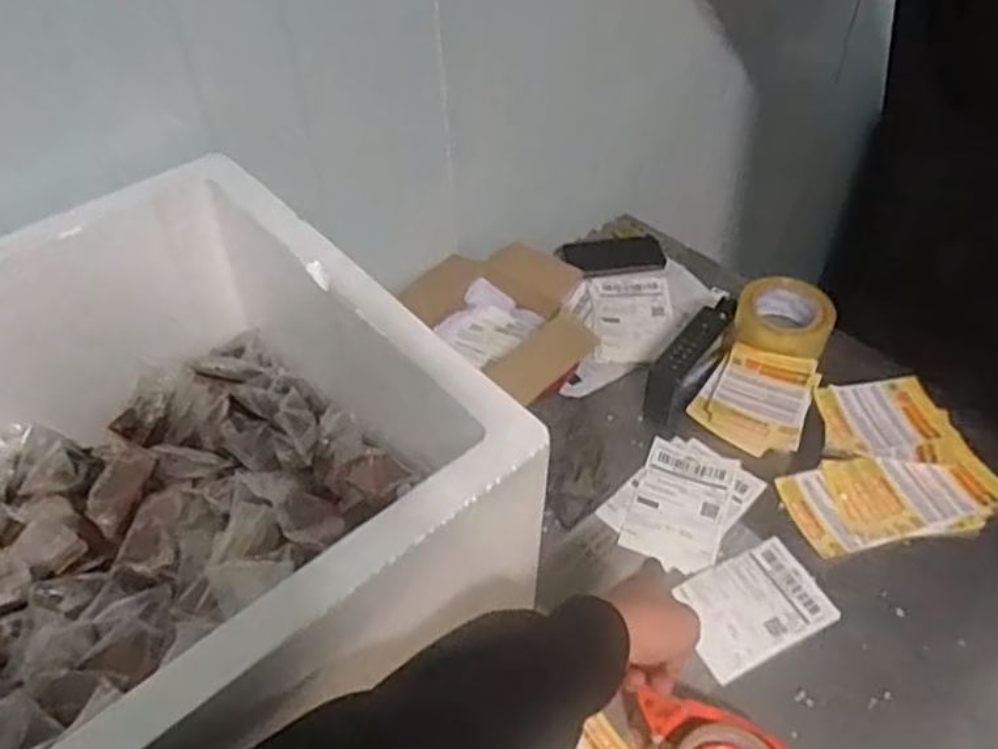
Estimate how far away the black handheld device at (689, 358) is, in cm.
94.3
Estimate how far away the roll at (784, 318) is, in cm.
102.8
